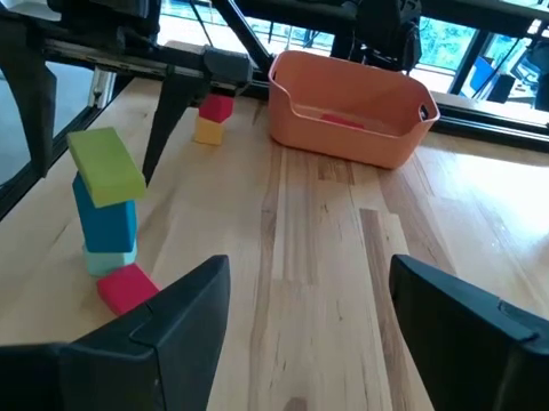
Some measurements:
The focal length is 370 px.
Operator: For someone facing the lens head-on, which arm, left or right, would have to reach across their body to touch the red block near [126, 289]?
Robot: left
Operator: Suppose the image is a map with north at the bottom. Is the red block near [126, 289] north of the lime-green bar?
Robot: yes
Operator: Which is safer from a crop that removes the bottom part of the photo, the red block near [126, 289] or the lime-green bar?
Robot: the lime-green bar
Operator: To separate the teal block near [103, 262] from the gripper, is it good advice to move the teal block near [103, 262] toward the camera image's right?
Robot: no
